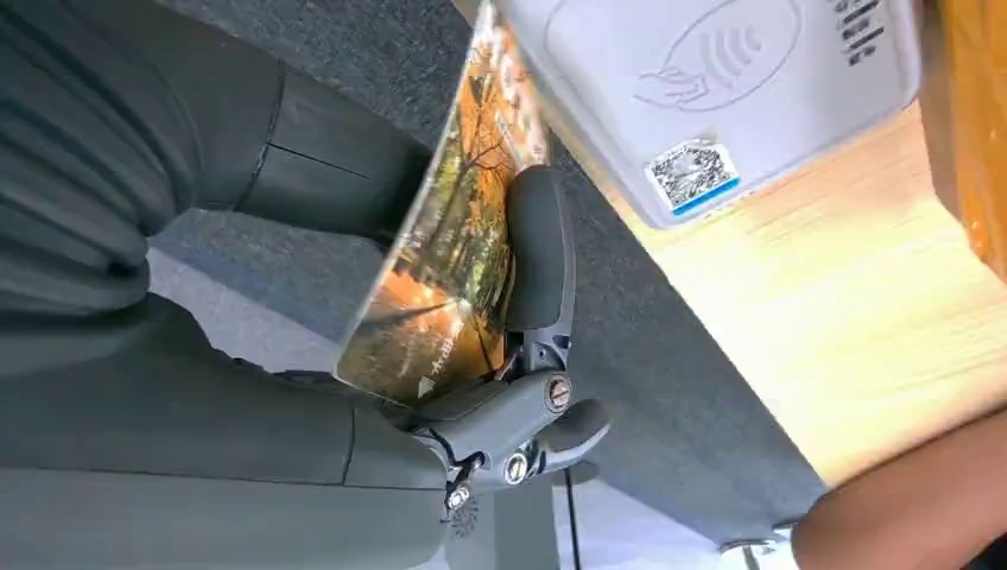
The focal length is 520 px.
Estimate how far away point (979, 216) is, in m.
0.159
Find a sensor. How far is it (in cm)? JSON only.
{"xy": [713, 83], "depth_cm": 13.4}
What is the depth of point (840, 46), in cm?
12.8
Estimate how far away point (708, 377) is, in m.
1.786
